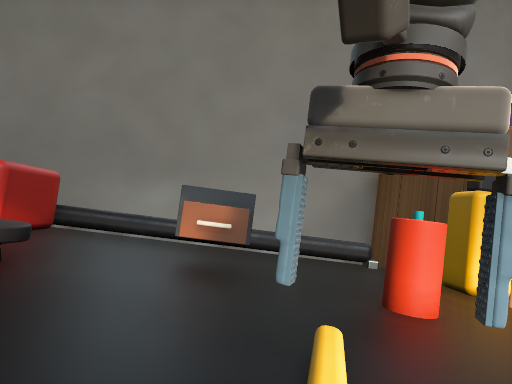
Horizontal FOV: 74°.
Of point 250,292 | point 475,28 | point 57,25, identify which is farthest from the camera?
point 475,28

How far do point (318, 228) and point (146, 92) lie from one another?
1.170 m

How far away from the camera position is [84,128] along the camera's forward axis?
178.2 centimetres

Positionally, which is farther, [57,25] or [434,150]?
[57,25]

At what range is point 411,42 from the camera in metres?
0.192

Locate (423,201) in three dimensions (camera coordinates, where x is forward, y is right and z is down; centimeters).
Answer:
(131.4, 64.3, 3.6)

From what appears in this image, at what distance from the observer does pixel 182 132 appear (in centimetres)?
181.7

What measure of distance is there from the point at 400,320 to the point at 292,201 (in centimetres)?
26.8

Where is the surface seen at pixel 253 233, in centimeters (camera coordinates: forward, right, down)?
(85.2, -0.6, 10.3)

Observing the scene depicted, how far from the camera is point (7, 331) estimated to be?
23.8 cm

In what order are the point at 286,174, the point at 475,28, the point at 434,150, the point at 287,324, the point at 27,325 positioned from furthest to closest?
1. the point at 475,28
2. the point at 287,324
3. the point at 27,325
4. the point at 286,174
5. the point at 434,150

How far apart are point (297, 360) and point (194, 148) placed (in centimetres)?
164.4

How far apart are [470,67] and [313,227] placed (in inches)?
50.67

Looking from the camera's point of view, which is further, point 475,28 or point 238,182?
point 475,28

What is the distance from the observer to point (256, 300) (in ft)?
1.338

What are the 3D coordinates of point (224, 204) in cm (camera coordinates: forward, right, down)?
(59.4, -5.5, 2.2)

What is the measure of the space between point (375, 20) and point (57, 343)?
0.877 feet

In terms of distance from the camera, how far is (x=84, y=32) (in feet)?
5.927

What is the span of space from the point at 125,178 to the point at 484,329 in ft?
5.544

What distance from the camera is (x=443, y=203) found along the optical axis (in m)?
1.187

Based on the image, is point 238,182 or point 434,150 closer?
point 434,150

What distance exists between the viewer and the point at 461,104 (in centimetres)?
19.1

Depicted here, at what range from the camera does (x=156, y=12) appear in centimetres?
183.9
